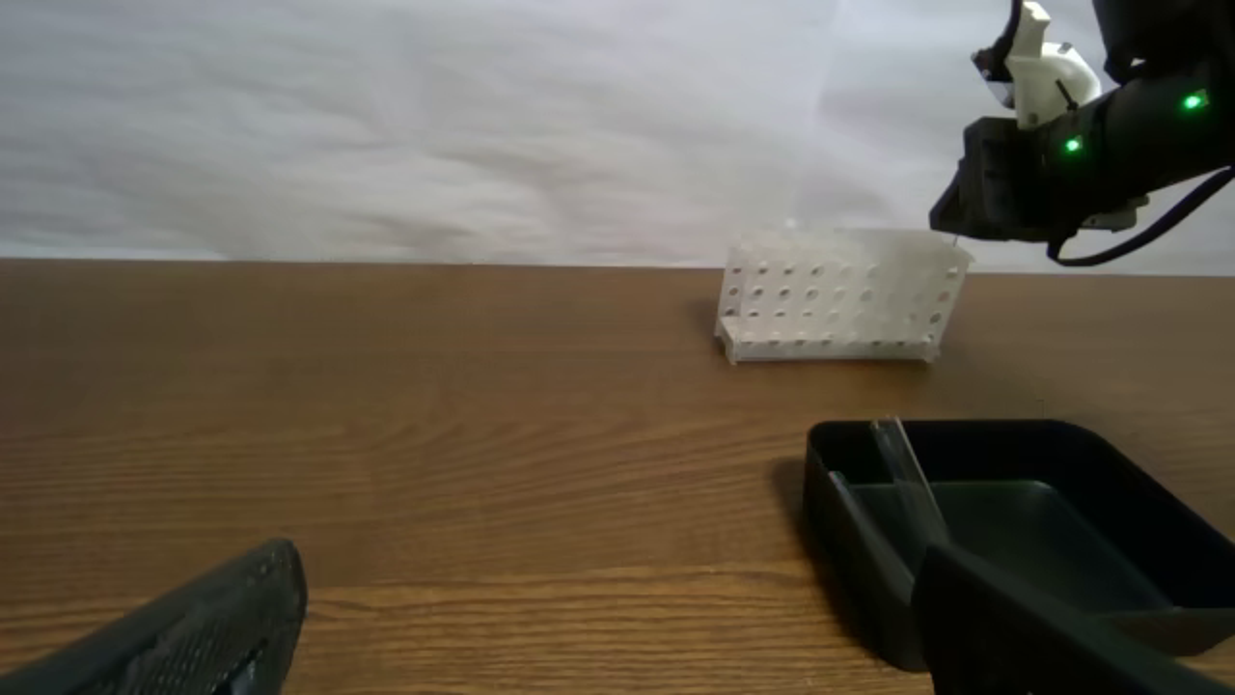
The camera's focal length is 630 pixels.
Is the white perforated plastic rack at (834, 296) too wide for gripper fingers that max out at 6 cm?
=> yes
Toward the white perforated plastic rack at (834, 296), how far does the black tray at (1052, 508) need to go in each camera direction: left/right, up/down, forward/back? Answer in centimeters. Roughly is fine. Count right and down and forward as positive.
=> [-9, -14, 11]
